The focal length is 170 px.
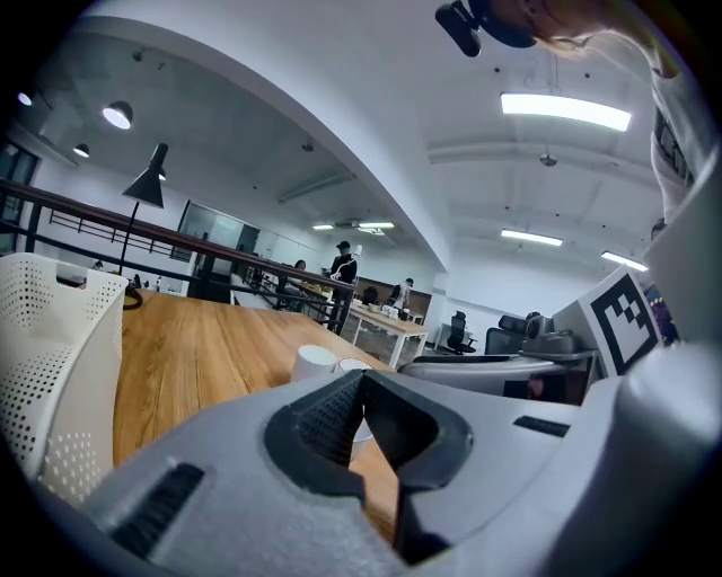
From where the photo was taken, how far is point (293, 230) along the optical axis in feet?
18.941

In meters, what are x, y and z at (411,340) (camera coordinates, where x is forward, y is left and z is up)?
(4.377, -1.376, -1.459)

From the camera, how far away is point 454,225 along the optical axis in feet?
12.765

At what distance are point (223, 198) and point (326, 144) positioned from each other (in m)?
5.138

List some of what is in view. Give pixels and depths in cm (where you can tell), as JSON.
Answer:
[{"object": "cups", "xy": [314, 362], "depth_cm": 28.5}, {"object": "basket", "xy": [55, 362]}]

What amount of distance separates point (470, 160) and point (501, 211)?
1.637 m

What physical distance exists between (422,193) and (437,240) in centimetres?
111.8

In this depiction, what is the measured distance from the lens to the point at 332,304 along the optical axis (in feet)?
5.211

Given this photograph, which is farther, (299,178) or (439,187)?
(299,178)

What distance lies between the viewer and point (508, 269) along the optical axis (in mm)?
3453

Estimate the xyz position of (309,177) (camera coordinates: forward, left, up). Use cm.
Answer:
(386.3, 131.7, 286.2)

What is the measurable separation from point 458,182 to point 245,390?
3783 millimetres

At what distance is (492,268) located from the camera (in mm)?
3703

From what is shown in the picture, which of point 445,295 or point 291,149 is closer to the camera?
point 291,149

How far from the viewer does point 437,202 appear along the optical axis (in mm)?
2924

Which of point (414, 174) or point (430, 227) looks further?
point (430, 227)

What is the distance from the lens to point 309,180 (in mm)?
4034

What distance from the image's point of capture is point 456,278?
4.214 m
